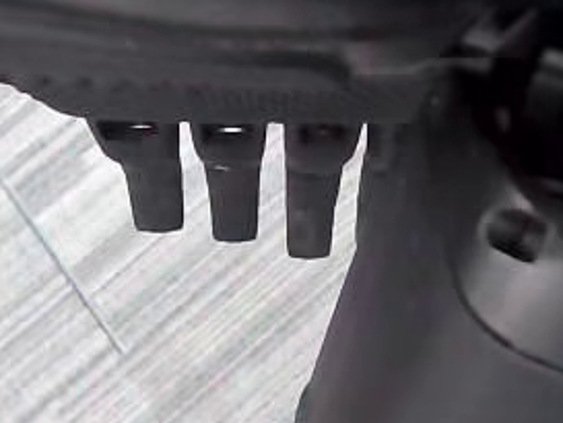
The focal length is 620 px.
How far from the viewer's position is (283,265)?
2.116 feet

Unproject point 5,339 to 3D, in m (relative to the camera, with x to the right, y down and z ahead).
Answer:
(-0.304, 0.142, 0.691)

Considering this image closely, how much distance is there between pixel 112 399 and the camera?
0.643 meters

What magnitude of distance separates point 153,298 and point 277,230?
5.98 inches

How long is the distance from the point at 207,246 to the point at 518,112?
615mm

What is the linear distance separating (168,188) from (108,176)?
612mm

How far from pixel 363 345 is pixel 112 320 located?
0.619 meters

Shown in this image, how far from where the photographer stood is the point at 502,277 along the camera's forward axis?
0.071m

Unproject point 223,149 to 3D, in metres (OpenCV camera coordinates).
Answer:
(-0.011, -0.012, 0.123)

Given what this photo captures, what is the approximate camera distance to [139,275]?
67.9 cm

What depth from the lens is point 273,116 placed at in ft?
0.285

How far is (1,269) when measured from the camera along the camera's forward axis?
71.8 centimetres

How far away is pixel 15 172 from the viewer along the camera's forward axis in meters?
0.753

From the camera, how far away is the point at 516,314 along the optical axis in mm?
71

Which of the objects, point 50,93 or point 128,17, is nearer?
point 128,17

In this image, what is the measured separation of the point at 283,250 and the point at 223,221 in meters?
0.494

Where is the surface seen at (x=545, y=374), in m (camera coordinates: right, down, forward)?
(0.031, 0.019, 0.071)

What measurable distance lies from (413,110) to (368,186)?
0.055ft

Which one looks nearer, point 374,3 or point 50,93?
point 374,3

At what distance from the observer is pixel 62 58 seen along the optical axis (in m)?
0.066
